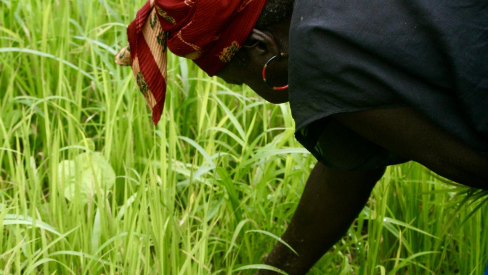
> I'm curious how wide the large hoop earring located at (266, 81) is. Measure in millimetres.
50 mm
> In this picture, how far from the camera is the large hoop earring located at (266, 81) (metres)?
1.552 m
